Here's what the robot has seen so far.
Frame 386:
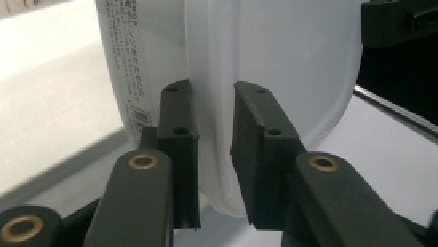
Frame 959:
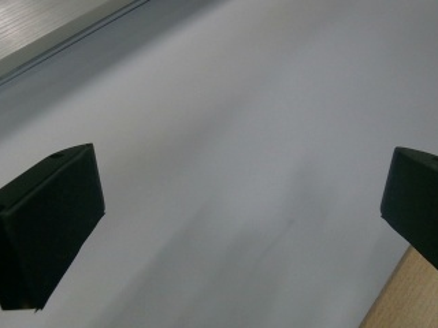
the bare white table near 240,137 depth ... 6.5 inches
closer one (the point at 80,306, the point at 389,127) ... The point at 80,306
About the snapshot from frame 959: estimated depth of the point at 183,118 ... 6.8 inches
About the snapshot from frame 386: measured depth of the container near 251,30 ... 5.4 inches
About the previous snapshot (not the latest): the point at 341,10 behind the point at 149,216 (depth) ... 4.7 inches
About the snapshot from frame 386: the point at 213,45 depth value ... 4.4 inches
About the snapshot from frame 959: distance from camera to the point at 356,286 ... 4.8 inches
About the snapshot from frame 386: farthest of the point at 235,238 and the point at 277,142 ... The point at 235,238
